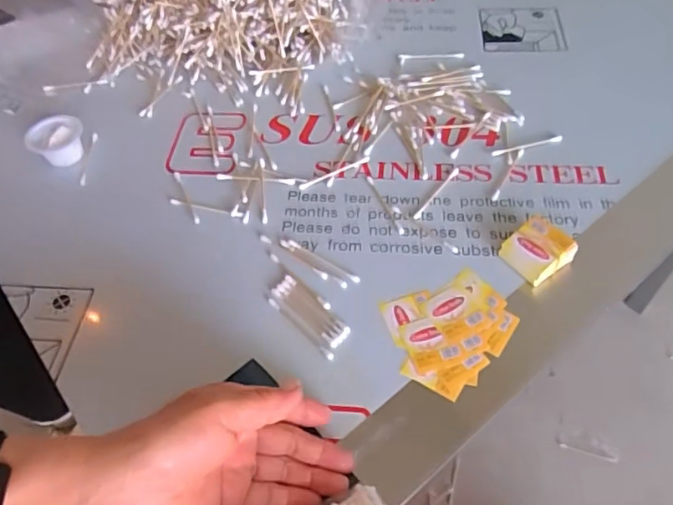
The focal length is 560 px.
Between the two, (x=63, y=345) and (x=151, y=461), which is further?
(x=63, y=345)

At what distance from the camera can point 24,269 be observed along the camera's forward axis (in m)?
0.482

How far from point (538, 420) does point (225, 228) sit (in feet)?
1.910

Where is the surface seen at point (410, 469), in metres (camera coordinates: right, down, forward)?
(0.048, 0.143, 0.368)

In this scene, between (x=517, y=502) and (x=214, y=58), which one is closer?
(x=214, y=58)

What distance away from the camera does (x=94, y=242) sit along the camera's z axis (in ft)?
1.638

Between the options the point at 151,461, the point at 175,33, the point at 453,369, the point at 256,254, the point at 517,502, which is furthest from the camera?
the point at 517,502

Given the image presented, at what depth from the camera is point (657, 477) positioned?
2.582 feet

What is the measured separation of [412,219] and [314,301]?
119 mm

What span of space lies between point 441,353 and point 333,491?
12.7 centimetres

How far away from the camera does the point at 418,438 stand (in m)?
0.377

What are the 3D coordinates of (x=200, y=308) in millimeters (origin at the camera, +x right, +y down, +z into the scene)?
(-111, 46, 453)

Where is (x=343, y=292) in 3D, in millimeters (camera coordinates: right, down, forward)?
(5, 32, 451)

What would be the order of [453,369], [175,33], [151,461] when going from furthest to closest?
1. [175,33]
2. [453,369]
3. [151,461]

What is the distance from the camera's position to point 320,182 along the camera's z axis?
20.73 inches

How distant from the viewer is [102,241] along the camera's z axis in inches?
19.71

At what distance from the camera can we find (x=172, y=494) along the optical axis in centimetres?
28.5

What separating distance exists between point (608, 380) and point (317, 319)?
625mm

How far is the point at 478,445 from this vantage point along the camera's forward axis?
82.1 centimetres

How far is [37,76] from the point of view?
2.109 feet

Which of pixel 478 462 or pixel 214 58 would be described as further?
pixel 478 462

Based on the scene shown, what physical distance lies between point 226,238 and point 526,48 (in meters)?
0.407

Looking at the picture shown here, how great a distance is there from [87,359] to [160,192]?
172 mm
